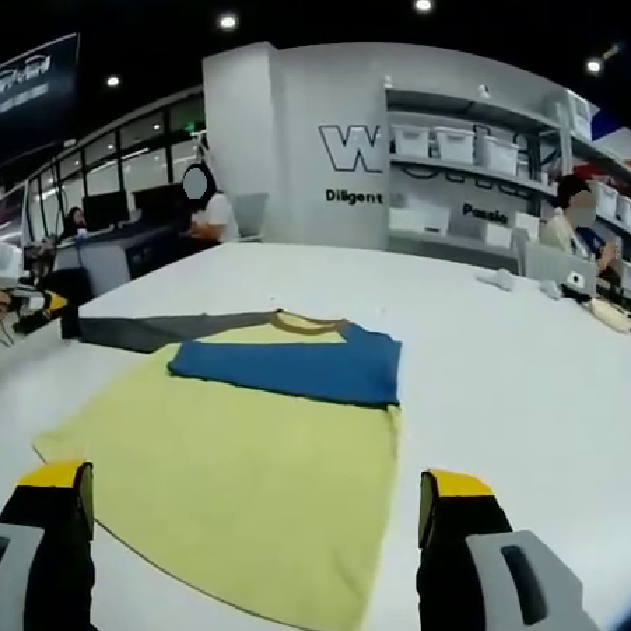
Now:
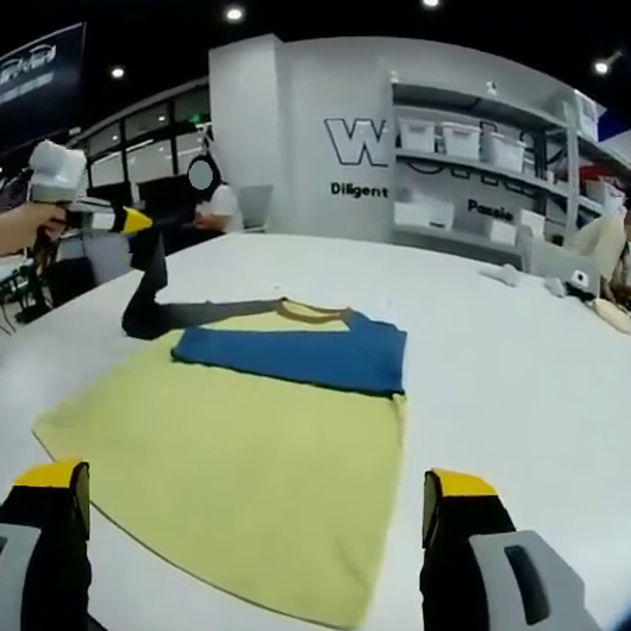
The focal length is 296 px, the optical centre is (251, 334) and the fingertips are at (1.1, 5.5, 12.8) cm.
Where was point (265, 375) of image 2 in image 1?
[260, 389]
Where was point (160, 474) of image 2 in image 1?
[159, 488]
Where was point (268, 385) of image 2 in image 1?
[264, 398]
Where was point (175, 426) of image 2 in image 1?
[173, 439]
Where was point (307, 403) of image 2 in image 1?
[302, 416]
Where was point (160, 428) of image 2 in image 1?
[158, 442]
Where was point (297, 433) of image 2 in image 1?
[292, 445]
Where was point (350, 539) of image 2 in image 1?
[345, 549]
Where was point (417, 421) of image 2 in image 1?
[412, 432]
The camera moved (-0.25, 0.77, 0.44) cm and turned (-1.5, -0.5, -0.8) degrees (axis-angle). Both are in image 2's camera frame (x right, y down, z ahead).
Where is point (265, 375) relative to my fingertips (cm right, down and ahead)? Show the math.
Match in image 1: (260, 389)
Lens distortion: small
Corrected for the turn = (260, 389) rotated by (1.5, 0.5, 0.8) degrees = (262, 381)
Shift in y = 381 - 375 = 6 px, too small to triangulate
Depth ≈ 34.6 cm
Right of the camera = (x - centre x) × depth / focal length = (265 - 251) × 34.6 / 296 = 1.6 cm
Down from the camera = (y - centre y) × depth / focal length = (375 - 334) × 34.6 / 296 = 4.8 cm
From the fingertips = (right, down, depth) - fingertips = (1.6, 4.8, 34.6) - (1.1, 5.5, 12.8) = (0.5, -0.7, 21.8) cm
If I closed now, would that point be between the fingertips? no
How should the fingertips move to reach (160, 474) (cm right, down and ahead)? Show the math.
Match in image 1: (159, 488)
Lens distortion: too large to triangulate
Depth ≈ 22.9 cm
Right of the camera ≈ -7.9 cm
Down from the camera ≈ 12.3 cm
From the fingertips = (right, down, depth) - fingertips = (-7.9, 12.3, 22.9) - (1.1, 5.5, 12.8) = (-9.0, 6.8, 10.1) cm
If I closed now, would that point be between the fingertips? no
